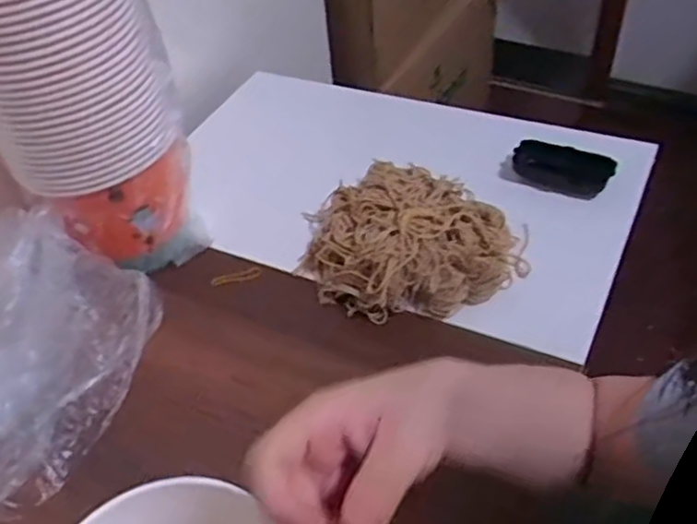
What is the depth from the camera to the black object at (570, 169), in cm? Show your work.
Edges: (513, 149), (614, 175)
Real size across the view ≈ 12.0 cm
Apparent size = sqrt((614 - 513)^2 + (175 - 149)^2) = 104 px
Focal length ≈ 690 px
Depth = focal length * real size / apparent size = 690 * 12.0 / 104 = 79.6 cm
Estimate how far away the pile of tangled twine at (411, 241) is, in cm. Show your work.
Edges: (294, 269), (530, 268)
Real size across the view ≈ 24.3 cm
Apparent size = sqrt((530 - 294)^2 + (269 - 268)^2) = 236 px
Depth = focal length * real size / apparent size = 690 * 24.3 / 236 = 71.0 cm
